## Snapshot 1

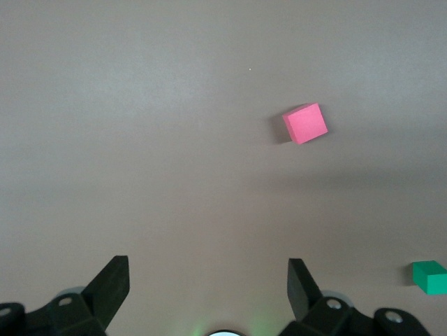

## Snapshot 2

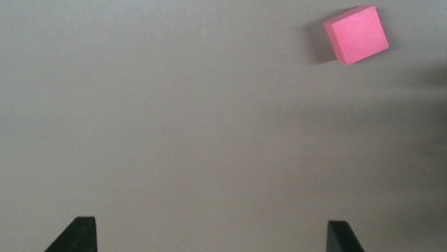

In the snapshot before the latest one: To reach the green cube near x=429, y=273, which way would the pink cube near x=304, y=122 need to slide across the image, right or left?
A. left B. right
B
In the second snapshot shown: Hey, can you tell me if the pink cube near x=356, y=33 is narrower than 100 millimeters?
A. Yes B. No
A
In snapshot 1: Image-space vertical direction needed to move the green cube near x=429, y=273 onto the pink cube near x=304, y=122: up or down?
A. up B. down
A
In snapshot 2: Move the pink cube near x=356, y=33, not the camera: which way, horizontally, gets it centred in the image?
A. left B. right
A
